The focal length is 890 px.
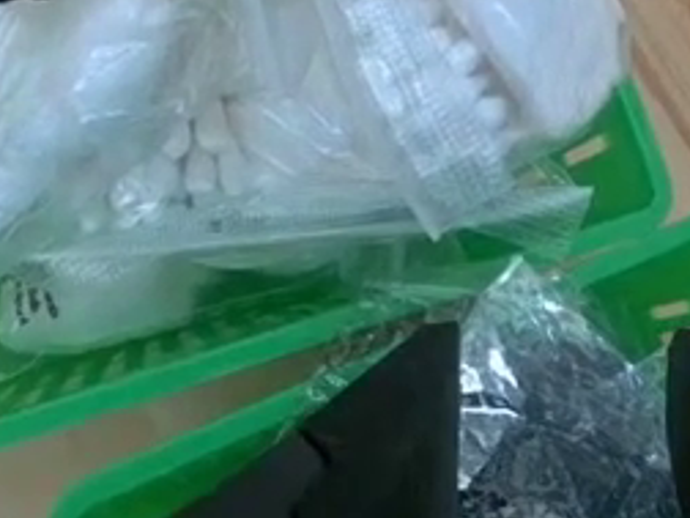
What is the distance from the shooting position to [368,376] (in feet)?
0.29

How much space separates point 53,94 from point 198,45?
0.02 metres

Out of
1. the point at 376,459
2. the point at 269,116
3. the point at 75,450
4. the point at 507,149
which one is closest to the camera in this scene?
the point at 376,459

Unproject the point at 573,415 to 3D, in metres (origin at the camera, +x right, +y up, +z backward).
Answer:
(0.040, -0.027, -0.152)

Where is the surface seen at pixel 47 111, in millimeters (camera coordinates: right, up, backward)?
(-42, 21, -133)

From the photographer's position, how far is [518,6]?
0.12m

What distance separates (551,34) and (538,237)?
0.123ft

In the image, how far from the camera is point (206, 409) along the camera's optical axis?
0.21 metres

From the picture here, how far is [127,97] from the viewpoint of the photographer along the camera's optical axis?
0.13 metres

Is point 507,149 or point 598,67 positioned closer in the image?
point 507,149

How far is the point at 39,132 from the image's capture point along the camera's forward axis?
5.31 inches

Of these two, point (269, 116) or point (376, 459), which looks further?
point (269, 116)

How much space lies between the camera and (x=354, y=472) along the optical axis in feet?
0.23

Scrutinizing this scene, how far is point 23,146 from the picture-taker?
0.14 m

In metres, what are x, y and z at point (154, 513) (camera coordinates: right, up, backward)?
(-0.031, -0.042, -0.158)

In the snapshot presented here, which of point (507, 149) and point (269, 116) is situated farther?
point (269, 116)

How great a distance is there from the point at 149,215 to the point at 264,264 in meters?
0.03

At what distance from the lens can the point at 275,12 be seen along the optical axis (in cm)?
12.4

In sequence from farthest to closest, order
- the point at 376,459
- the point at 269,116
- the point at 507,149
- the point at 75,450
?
1. the point at 75,450
2. the point at 269,116
3. the point at 507,149
4. the point at 376,459

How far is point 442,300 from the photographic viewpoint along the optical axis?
156mm

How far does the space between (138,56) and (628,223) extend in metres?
0.10

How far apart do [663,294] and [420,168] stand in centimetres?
11.0
